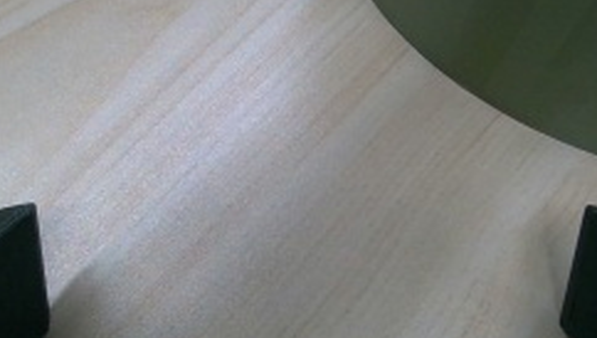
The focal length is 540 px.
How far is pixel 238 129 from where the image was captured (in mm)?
114

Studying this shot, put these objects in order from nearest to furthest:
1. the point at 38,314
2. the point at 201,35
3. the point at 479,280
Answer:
the point at 38,314 → the point at 479,280 → the point at 201,35

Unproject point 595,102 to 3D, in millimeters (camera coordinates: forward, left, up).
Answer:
(105, -56, 12)

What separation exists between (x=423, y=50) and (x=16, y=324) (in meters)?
0.100

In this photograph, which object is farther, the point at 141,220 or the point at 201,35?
the point at 201,35

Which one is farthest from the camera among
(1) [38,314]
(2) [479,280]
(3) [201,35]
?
(3) [201,35]

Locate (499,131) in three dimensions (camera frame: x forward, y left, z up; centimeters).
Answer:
(11.8, -4.3, 0.8)

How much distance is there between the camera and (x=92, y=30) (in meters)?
0.124

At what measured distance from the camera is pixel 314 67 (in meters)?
0.123

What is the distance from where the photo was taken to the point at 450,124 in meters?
0.118

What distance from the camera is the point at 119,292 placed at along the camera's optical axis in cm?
9.5

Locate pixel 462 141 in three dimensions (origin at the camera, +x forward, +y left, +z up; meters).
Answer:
(0.116, -0.034, 0.006)

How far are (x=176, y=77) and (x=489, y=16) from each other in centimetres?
6.5

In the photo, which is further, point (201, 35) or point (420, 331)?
point (201, 35)

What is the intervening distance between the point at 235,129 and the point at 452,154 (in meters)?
0.046

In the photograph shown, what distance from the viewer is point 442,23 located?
0.377ft

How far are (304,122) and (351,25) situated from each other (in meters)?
0.030

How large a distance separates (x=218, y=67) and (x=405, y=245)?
2.23 inches

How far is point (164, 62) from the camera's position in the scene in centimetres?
12.1

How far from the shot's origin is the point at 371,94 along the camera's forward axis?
0.121 m

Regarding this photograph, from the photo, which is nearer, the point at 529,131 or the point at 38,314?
the point at 38,314

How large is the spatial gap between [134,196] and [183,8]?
51mm

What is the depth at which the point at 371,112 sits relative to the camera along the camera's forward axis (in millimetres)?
118
